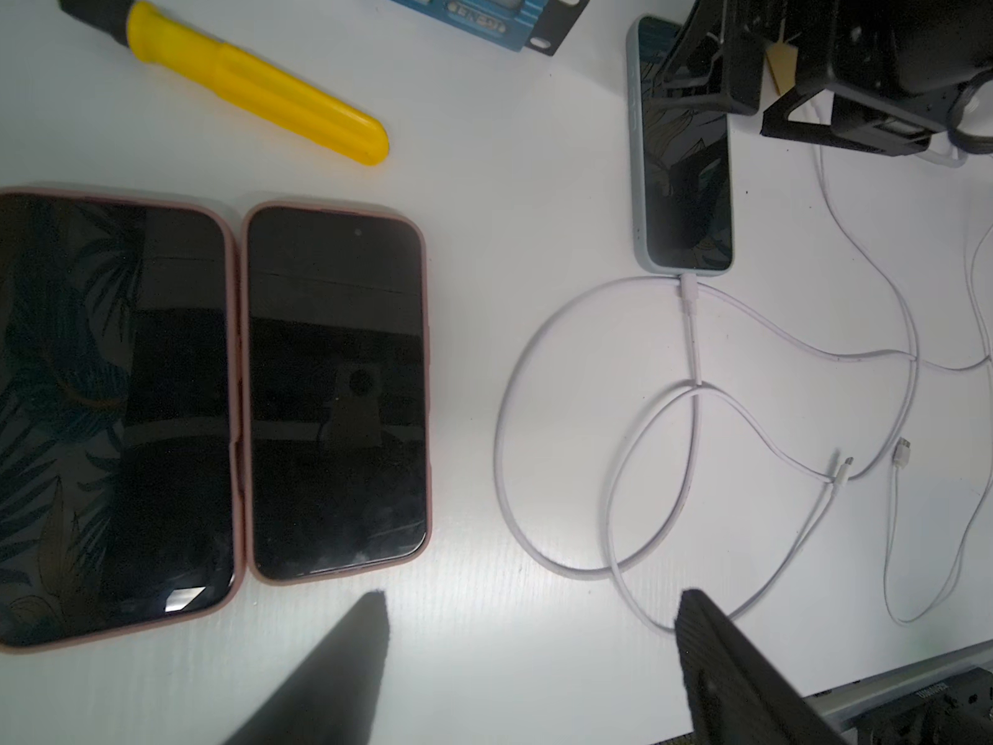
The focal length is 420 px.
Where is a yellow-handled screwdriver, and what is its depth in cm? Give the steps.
Position in the image: (256, 86)
Endpoints: (215, 92), (238, 48)
Size in pixels = √((238 - 215)² + (92 - 48)²) = 50 px
Physical size ≈ 1.8 cm
Distance from the camera = focal length · physical size / size in pixels = 420 · 1.8 / 50 = 15.1 cm
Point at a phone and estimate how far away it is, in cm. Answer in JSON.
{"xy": [682, 228], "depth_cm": 26.3}
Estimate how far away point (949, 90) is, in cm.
18.1
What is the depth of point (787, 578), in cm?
30.4
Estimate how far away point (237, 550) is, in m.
0.17
